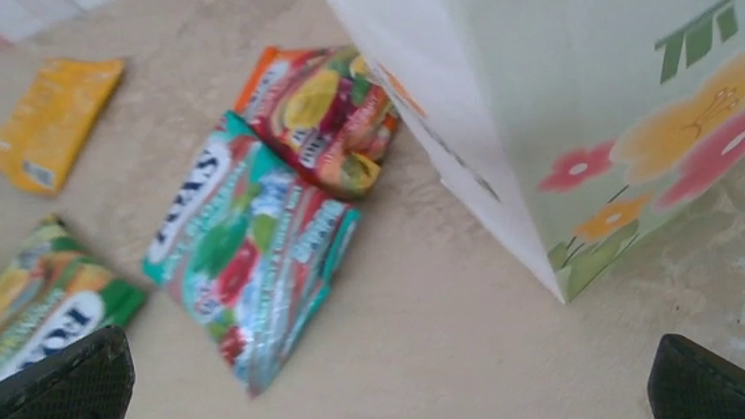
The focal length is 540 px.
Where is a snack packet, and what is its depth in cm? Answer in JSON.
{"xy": [249, 243], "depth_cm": 32.7}
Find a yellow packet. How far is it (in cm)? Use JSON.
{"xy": [35, 144], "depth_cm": 51.5}
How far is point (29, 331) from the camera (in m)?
0.388
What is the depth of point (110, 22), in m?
0.592
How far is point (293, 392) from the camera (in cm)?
32.2
